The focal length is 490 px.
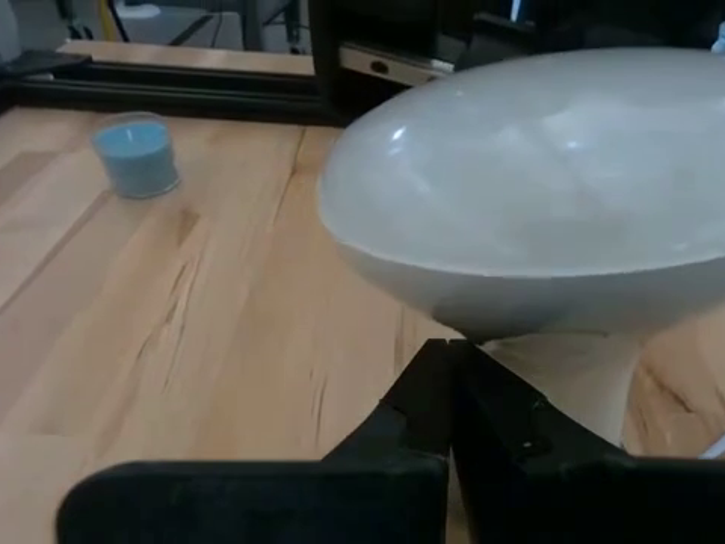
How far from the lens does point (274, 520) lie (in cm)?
3.6

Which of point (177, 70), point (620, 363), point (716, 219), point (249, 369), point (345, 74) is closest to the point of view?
point (716, 219)

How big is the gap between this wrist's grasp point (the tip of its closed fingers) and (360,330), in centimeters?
17.2

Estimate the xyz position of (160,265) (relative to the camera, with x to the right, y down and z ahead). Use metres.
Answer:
(-0.125, -0.004, 0.320)

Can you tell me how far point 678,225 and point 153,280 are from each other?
294 mm

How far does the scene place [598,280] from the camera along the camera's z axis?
2.96 inches

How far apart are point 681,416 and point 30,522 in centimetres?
29.6

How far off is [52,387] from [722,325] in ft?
1.223

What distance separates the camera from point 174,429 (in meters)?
0.234

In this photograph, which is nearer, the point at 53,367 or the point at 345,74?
the point at 345,74

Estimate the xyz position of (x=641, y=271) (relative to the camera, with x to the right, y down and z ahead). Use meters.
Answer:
(0.044, 0.000, 0.073)

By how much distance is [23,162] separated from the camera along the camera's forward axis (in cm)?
41.2

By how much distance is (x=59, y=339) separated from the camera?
0.275m

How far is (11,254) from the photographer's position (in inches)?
12.92

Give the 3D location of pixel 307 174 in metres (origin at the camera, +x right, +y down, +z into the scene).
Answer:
(-0.043, -0.079, 0.403)

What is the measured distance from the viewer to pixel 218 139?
1.458ft

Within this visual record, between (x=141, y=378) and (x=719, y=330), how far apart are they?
327mm

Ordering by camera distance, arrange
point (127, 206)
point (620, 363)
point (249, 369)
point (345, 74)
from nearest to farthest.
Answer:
point (620, 363) < point (345, 74) < point (249, 369) < point (127, 206)

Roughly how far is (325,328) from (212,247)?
107mm

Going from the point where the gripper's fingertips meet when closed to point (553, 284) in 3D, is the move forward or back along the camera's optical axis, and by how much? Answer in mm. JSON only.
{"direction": "back", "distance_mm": 30}

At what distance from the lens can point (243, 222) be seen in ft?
1.163

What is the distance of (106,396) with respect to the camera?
9.76 inches

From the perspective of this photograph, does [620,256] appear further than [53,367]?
No

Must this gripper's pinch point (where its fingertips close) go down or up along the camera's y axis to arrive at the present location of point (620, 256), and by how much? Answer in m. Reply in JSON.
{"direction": "up", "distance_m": 0.023}

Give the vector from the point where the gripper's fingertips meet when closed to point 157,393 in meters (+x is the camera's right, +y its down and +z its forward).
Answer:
(-0.120, 0.039, 0.141)

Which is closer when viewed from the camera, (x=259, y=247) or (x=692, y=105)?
(x=692, y=105)

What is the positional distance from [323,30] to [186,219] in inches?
8.51
